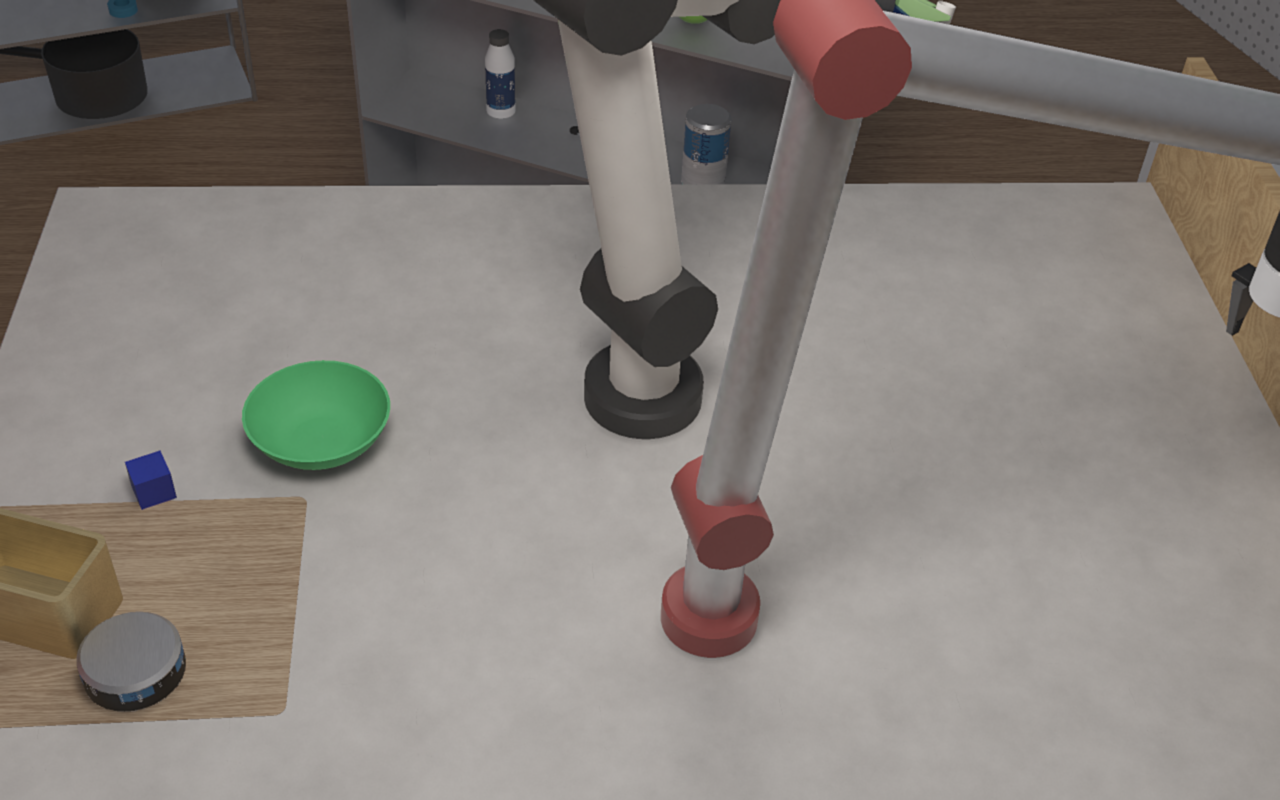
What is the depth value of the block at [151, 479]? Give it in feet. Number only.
4.6
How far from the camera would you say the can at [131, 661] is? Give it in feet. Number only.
4.1
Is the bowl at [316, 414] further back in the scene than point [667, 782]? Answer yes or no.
yes
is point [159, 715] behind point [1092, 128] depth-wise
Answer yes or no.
yes
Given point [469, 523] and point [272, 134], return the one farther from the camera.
point [272, 134]
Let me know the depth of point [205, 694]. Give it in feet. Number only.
4.2
